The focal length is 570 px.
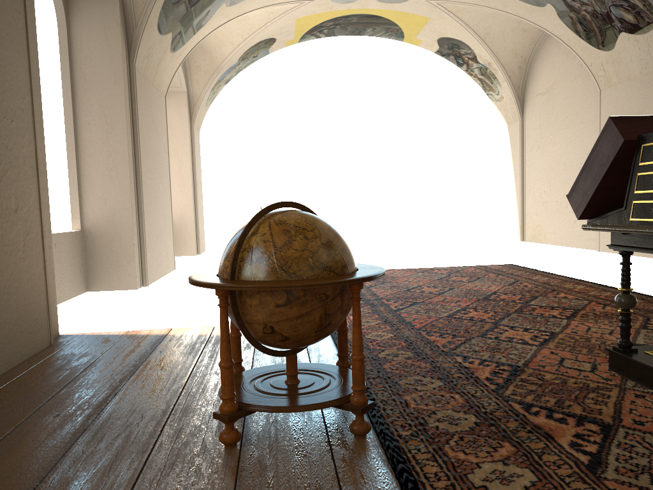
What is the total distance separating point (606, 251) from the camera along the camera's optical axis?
14692 millimetres

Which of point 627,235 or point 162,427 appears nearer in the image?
point 162,427

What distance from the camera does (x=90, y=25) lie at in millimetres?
10064

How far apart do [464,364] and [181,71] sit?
49.4 ft

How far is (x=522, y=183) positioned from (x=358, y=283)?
58.1 feet

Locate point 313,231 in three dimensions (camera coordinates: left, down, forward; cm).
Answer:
(8, -15, 343)

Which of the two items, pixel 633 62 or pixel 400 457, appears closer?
pixel 400 457

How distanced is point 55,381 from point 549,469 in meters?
3.93

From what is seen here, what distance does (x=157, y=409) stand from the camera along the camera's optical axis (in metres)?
4.02

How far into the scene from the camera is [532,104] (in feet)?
61.3

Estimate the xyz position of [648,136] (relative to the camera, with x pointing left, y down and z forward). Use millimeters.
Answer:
(-2141, -797, 3755)

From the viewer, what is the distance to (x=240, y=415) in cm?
334

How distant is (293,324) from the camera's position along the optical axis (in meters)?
3.35

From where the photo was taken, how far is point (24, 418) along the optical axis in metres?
3.94

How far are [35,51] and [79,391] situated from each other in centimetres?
406

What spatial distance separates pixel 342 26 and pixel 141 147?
10.7m

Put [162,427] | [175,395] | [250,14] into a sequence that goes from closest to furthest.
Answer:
1. [162,427]
2. [175,395]
3. [250,14]

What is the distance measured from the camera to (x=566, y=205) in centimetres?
1676

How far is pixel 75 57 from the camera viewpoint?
33.1ft

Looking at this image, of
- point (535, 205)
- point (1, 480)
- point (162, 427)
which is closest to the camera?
point (1, 480)

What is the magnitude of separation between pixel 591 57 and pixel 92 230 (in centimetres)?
1260

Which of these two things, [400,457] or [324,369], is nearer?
[400,457]

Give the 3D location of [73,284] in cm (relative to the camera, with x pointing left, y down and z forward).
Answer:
(437, 49, 977)
